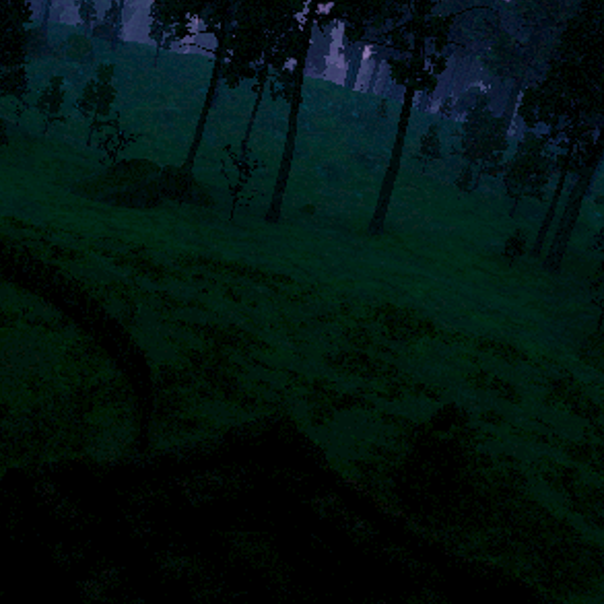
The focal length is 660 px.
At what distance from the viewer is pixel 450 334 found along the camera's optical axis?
36.4 m

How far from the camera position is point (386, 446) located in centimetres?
2242

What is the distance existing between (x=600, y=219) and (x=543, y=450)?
60.0m

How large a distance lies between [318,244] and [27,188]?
879 inches

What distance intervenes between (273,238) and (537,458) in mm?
28314

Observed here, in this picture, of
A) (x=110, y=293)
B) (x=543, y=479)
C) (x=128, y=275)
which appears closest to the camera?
(x=543, y=479)

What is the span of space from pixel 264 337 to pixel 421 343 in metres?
8.98

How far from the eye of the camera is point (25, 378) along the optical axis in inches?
813

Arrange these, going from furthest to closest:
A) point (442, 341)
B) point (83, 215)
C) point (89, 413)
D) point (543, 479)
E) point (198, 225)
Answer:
1. point (198, 225)
2. point (83, 215)
3. point (442, 341)
4. point (543, 479)
5. point (89, 413)

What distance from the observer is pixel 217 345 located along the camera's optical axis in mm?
26383

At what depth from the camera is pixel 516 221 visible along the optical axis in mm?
74901

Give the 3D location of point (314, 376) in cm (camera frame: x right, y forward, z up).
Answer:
(34, 2673, -287)

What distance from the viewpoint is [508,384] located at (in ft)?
106

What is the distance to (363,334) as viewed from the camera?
33.4 meters

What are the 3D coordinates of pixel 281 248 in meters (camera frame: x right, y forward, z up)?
(-1.61, 46.52, 3.81)

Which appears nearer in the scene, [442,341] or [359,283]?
[442,341]

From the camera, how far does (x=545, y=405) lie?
1225 inches

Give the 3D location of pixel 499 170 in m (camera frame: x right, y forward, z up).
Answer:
(22.77, 81.96, 15.80)

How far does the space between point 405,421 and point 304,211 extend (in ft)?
129

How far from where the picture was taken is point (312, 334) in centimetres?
3164

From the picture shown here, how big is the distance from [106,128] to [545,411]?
202 feet
